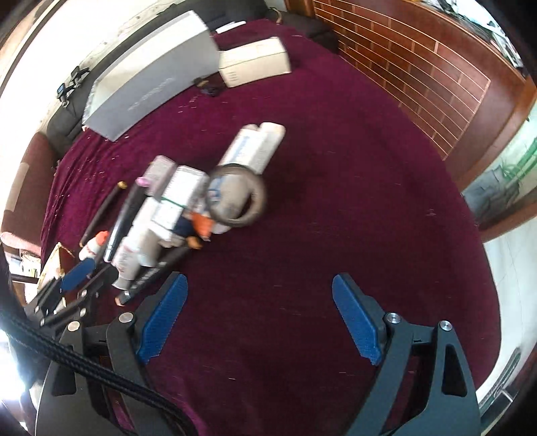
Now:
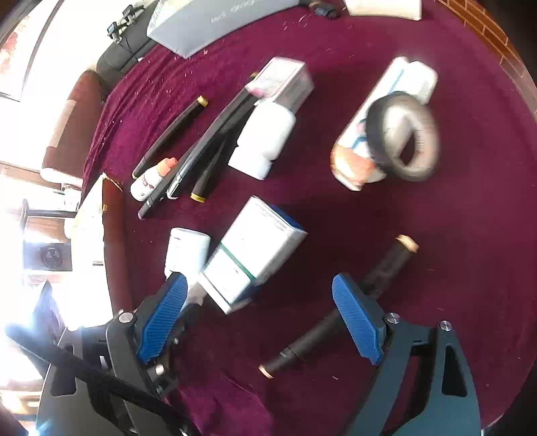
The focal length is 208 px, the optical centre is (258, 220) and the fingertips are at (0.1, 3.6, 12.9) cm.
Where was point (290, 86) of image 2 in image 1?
[162, 182]
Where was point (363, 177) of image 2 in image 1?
[208, 232]
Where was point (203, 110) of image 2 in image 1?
[123, 192]
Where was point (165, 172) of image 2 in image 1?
[101, 242]
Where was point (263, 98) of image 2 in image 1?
[148, 191]
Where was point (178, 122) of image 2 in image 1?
[107, 203]
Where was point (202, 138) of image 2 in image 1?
[119, 218]
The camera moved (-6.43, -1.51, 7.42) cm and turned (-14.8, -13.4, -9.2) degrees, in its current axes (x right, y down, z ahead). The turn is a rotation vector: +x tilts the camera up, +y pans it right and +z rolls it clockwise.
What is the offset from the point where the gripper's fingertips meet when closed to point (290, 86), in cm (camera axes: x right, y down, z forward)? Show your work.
In image 1: (162, 182)
Lens distortion: too large to triangulate
Depth ≈ 13.4 cm
Right of the camera ≈ 2.4 cm
Down from the camera ≈ -10.4 cm
From the fingertips = (right, down, depth) - fingertips = (2.4, -10.4, 13.4) - (0.1, 3.6, 12.9) = (2.3, -14.0, 0.5) cm
Between the fingers? no
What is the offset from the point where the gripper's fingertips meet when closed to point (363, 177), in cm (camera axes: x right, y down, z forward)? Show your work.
In image 1: (208, 232)
Lens distortion: too large to triangulate
Depth ≈ 11.8 cm
Right of the camera ≈ 6.7 cm
Down from the camera ≈ -2.8 cm
From the fingertips = (right, down, depth) - fingertips = (6.7, -2.8, 11.8) - (0.1, 3.6, 12.9) = (6.6, -6.4, -1.1) cm
Between the fingers? no
